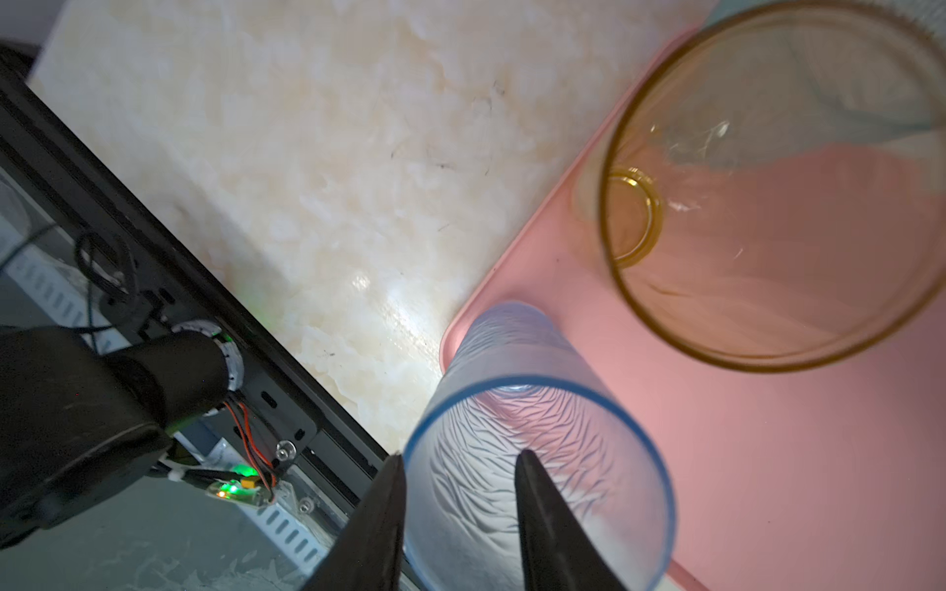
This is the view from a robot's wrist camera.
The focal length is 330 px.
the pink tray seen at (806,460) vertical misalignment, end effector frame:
11.2 centimeters down
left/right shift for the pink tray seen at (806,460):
23.2 centimeters right
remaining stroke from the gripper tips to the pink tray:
8.2 centimeters
